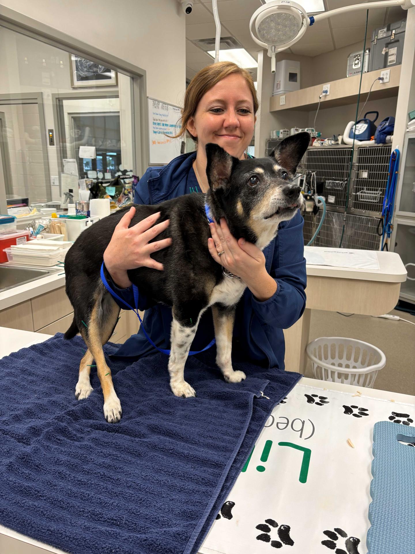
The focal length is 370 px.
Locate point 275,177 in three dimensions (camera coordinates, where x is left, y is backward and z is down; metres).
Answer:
(-0.20, -1.09, -0.30)

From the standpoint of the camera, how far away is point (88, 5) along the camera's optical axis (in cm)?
319

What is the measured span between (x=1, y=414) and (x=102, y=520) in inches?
19.8

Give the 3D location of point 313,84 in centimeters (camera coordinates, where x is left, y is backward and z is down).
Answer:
(-201, -697, -366)

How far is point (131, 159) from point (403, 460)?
4330mm

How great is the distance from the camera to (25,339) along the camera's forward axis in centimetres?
148

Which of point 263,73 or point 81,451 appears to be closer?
point 81,451

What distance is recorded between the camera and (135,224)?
124 centimetres

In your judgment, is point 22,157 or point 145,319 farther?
point 22,157

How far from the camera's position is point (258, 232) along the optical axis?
112cm

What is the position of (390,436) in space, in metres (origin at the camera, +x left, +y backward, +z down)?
(-0.46, -0.92, 0.40)

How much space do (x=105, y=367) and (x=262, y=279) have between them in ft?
1.80

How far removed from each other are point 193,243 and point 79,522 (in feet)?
2.49

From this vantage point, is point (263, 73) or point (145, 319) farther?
point (263, 73)

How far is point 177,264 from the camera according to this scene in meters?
1.15

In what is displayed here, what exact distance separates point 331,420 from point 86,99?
146 inches

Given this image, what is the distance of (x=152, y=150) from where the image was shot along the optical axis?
15.2 ft

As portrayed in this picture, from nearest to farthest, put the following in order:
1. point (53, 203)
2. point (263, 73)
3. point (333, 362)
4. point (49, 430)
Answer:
point (49, 430) → point (333, 362) → point (53, 203) → point (263, 73)

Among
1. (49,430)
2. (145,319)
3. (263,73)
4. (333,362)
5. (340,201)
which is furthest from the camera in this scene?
(263,73)

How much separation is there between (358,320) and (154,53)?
13.0ft

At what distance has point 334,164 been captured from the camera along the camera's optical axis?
16.3 ft

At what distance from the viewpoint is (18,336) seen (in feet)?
4.96

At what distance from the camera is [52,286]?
83.0 inches
